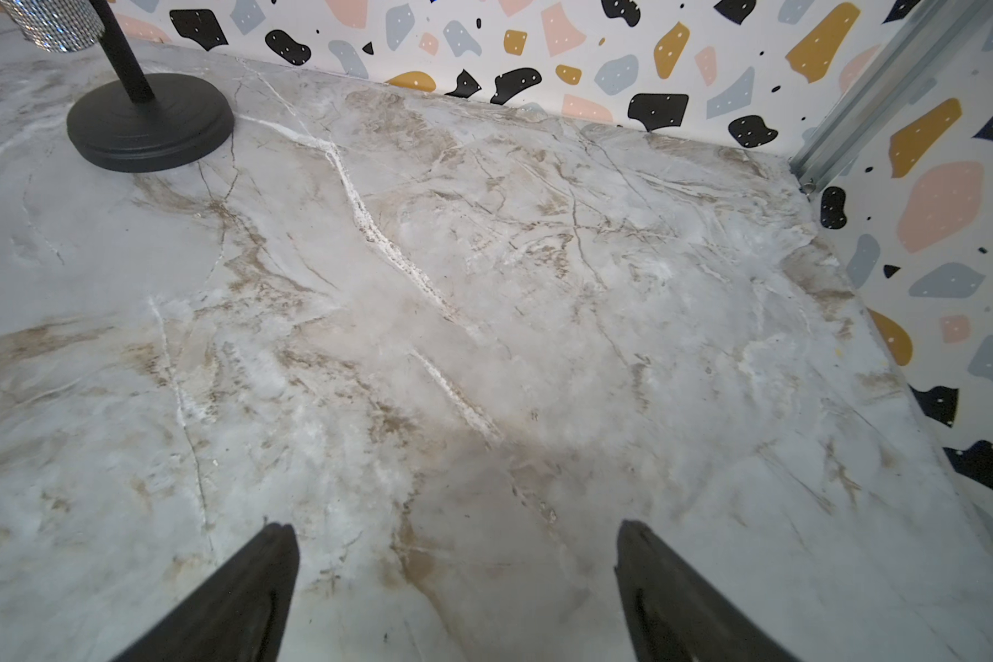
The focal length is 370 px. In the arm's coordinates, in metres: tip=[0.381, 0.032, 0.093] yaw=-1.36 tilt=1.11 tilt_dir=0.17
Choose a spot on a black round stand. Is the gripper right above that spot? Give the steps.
Black round stand: at (142, 125)
Spot straight below the gripper: (445, 575)
Error right in the image ~ -0.235 m
Error up in the image ~ 0.264 m
Image right, in the arm's axes = (cos(yaw), sin(yaw)) = (cos(-1.36), sin(-1.36)) = (0.209, -0.978)
Image up, in the arm's axes = (-sin(yaw), cos(yaw)) = (0.978, 0.209)
Move = error right * image right + error up * image up = -0.235 * (0.209, -0.978) + 0.264 * (0.978, 0.209) = (0.209, 0.285) m
Target = tip + move = (0.381, 0.032) + (0.209, 0.285) = (0.590, 0.317) m
Distance to move = sqrt(0.209**2 + 0.285**2) = 0.353 m
Lined up (within 0.02 m)? 0.353 >= 0.02, so no
